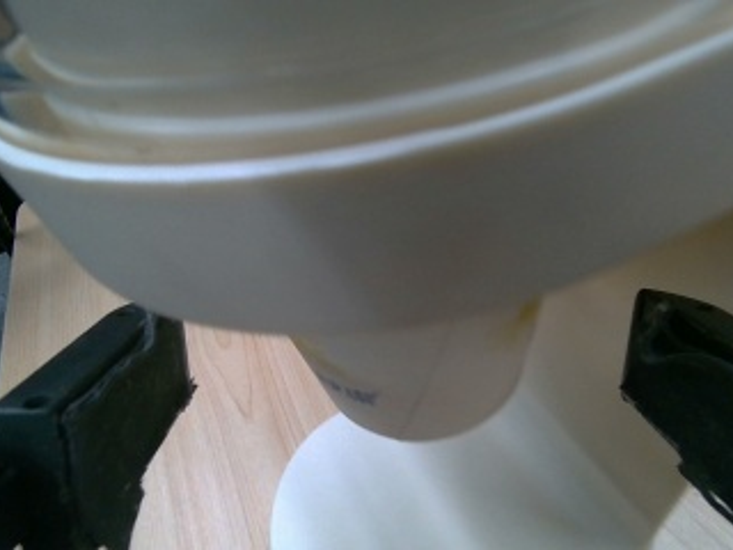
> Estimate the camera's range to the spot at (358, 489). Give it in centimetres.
19.4 cm
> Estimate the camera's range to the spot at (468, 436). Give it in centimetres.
20.2 cm
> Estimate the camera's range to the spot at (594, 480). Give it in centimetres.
18.3 cm
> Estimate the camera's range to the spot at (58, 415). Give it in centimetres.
5.8 cm
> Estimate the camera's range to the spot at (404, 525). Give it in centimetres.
18.2 cm
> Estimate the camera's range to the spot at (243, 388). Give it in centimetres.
24.6 cm
